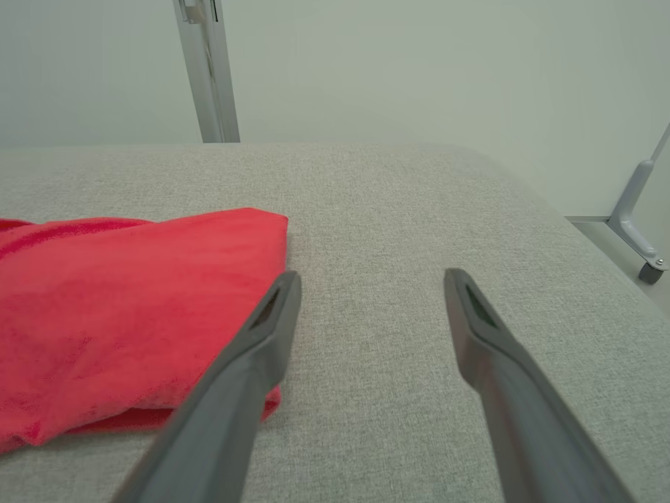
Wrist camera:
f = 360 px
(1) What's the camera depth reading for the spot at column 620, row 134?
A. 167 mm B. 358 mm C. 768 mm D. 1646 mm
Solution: C.
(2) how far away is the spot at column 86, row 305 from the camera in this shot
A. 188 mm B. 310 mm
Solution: A.
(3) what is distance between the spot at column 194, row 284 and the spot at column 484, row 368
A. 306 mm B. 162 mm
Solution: B.
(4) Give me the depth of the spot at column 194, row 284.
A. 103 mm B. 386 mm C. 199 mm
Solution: C.
